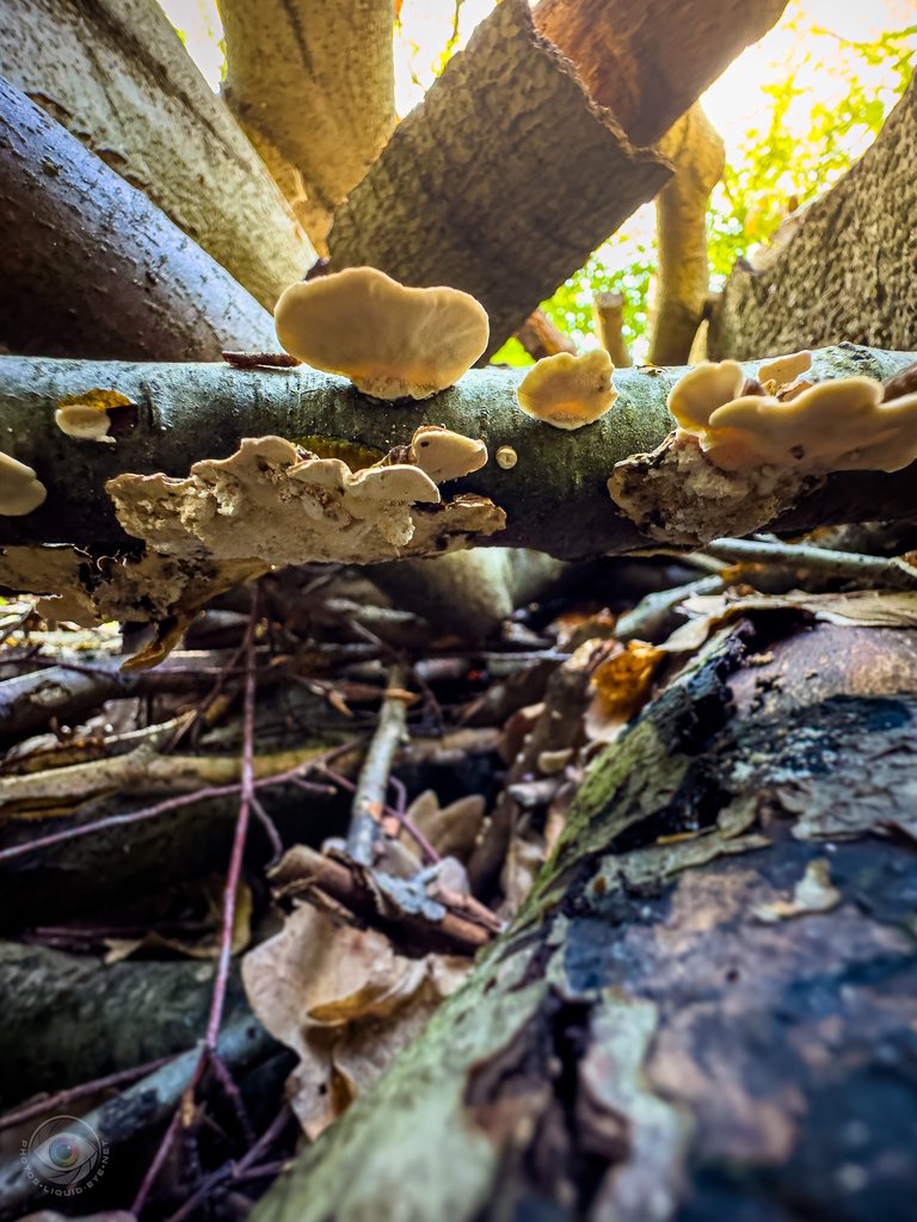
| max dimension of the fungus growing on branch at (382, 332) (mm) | 49 |
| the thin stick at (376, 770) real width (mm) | 11 |
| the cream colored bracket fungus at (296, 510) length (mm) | 89 |
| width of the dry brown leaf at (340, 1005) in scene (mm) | 57 |
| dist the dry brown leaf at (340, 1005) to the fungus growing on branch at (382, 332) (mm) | 181 |
